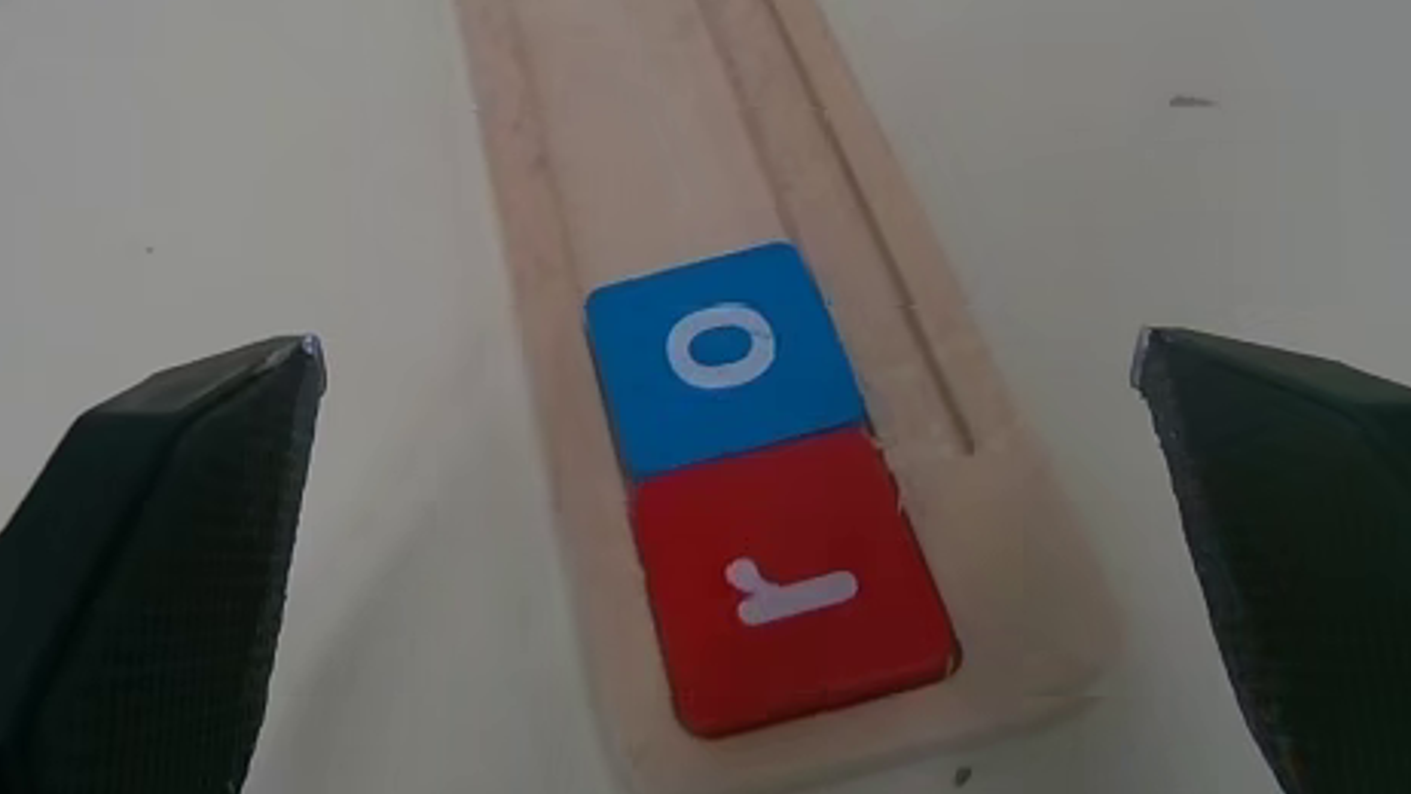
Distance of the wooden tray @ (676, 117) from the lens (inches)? 7.7in
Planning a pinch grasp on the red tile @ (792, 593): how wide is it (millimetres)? 29mm
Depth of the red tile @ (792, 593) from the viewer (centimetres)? 13.0cm
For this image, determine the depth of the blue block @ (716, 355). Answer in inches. 6.0in
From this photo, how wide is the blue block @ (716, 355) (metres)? 0.030m
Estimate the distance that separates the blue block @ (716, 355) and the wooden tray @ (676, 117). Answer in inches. 2.3in
